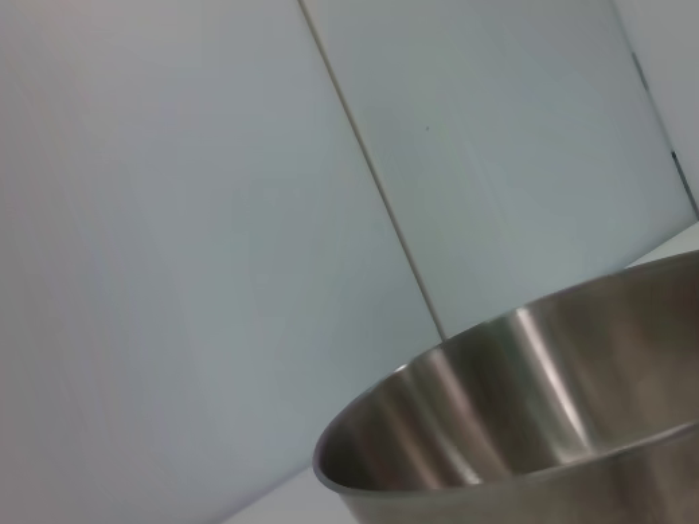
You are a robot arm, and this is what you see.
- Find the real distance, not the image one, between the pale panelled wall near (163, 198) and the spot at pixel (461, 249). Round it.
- Around 29 centimeters.
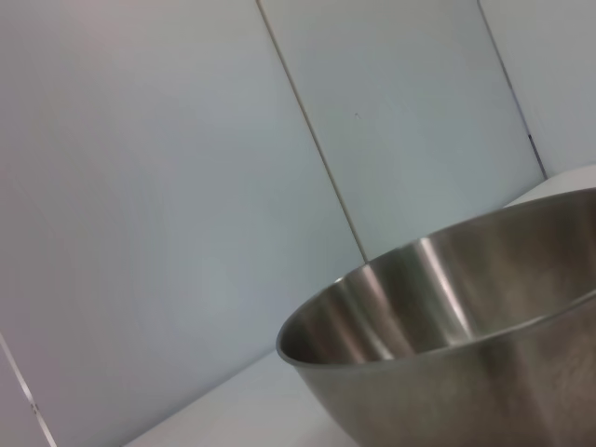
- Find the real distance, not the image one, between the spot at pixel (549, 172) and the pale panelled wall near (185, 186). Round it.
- Around 63 centimeters.
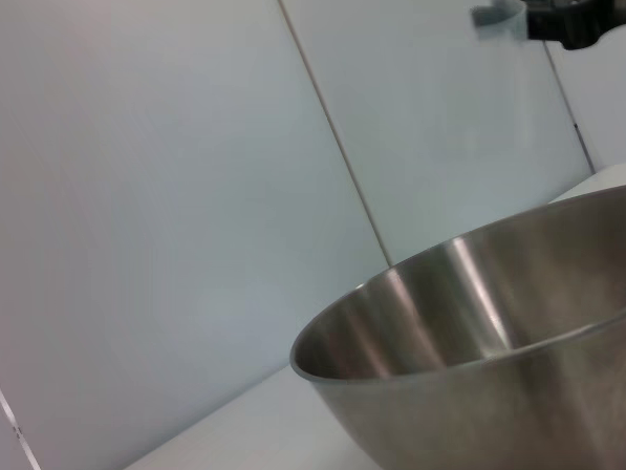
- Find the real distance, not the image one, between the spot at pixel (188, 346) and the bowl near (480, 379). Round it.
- Around 42 centimeters.
